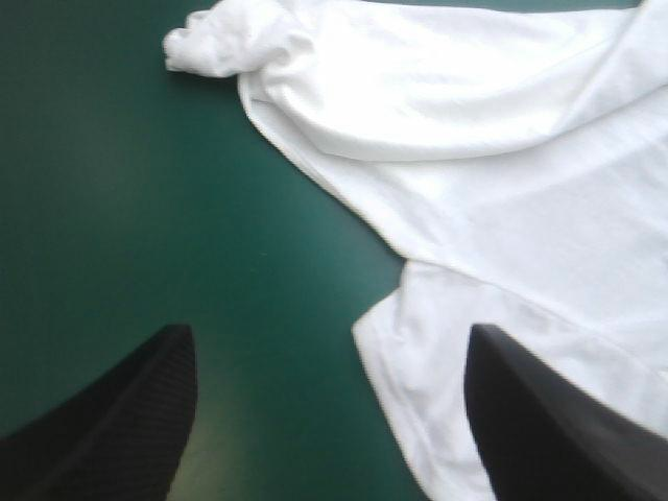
[INFO] the cloth at column 495, row 140 fingertip range: 10.9 inches
